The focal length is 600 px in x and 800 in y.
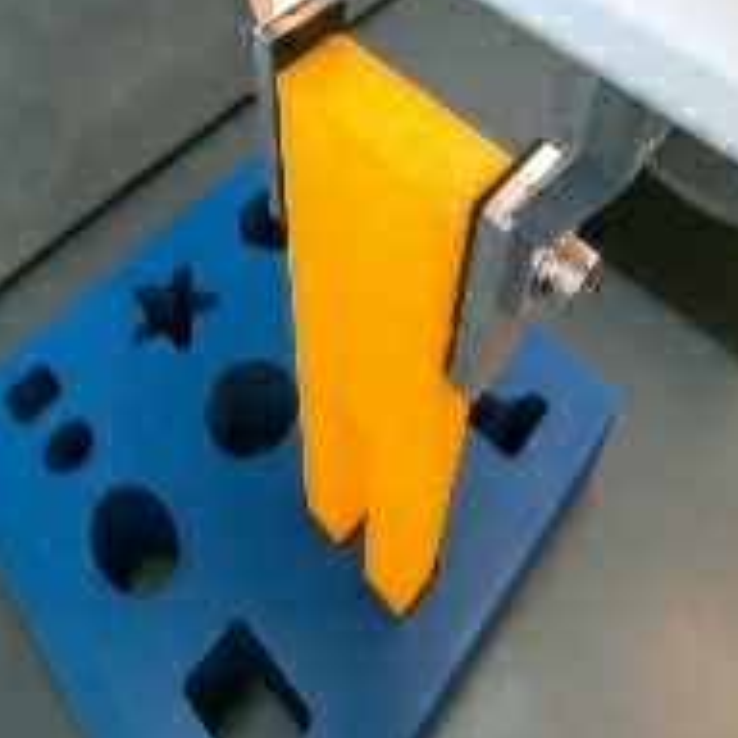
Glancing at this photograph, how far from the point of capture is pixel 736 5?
0.215 ft

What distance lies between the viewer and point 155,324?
0.32 meters

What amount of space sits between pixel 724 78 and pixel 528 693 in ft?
0.77

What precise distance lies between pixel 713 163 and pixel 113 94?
402mm

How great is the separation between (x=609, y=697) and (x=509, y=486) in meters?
0.08

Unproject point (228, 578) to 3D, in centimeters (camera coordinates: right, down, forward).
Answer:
(-5.5, 6.2, 23.2)

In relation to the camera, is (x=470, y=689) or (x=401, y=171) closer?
(x=401, y=171)

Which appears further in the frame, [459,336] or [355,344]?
[355,344]

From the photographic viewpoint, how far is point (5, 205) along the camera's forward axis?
0.37 m

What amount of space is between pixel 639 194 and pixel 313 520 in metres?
0.24

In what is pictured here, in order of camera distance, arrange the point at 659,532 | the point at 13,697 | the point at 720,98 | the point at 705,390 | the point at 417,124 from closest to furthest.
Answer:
the point at 720,98 < the point at 417,124 < the point at 13,697 < the point at 659,532 < the point at 705,390

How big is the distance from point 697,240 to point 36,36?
16.21 inches

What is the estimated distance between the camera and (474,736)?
0.823ft

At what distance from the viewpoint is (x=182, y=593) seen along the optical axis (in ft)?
0.75

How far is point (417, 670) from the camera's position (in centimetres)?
21.6

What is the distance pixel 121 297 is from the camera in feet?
1.00

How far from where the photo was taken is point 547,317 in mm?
364

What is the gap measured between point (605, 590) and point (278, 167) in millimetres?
220

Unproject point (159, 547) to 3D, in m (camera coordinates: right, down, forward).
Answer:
(-0.102, 0.065, 0.286)

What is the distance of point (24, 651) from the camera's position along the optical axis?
0.868 feet

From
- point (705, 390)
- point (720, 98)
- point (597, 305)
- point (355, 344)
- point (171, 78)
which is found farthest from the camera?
point (171, 78)

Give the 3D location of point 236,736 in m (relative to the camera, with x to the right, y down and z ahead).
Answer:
(-0.056, 0.117, 0.249)

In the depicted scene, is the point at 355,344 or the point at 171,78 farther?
the point at 171,78
